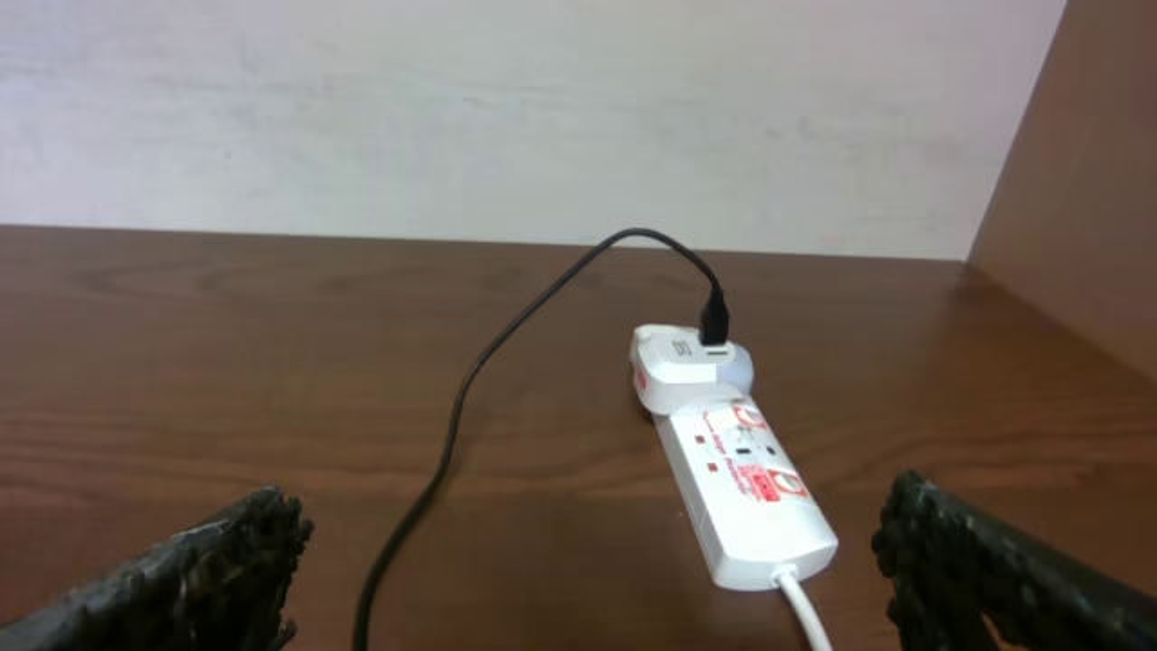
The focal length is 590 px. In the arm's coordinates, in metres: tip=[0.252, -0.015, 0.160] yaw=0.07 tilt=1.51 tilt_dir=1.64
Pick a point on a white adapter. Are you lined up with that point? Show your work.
White adapter: pixel (765, 534)
Going straight down, the gripper lands: below the image
Gap right in the image ≈ 0.102 m
Gap up in the image ≈ 0.134 m
Image right, in the arm's axes = (cos(yaw), sin(yaw)) = (cos(0.07), sin(0.07)) = (0.998, 0.070)
Image up, in the arm's axes = (-sin(yaw), cos(yaw)) = (-0.070, 0.998)
Move = gap right × image right + gap up × image up = 0.102 × (0.998, 0.070) + 0.134 × (-0.070, 0.998) = (0.092, 0.141) m
New position = tip + move = (0.252, -0.015) + (0.092, 0.141) = (0.344, 0.126) m
Length of the move = √(0.092² + 0.141²) = 0.168 m
Lined up (within 0.02 m)? 0.168 ≥ 0.02, so no
